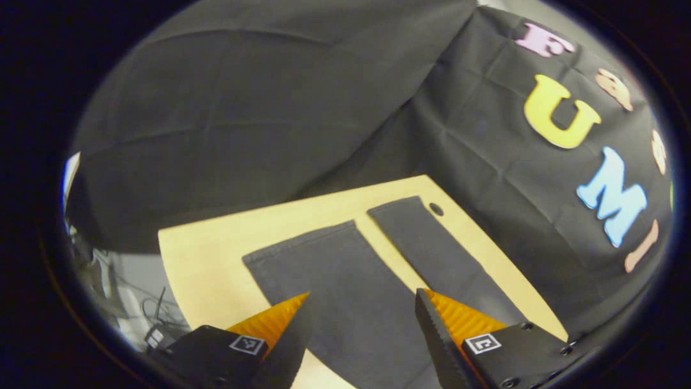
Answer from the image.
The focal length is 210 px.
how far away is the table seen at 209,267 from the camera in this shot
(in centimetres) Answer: 27.3 cm, roughly.
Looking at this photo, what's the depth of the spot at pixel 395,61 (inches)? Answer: It's roughly 34.9 in from the lens.
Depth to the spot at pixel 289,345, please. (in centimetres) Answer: It's roughly 7.7 cm from the lens.
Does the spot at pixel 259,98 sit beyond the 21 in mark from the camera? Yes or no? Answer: Yes
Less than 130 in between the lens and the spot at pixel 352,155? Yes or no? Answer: Yes
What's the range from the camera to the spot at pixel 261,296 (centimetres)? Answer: About 27.5 cm.
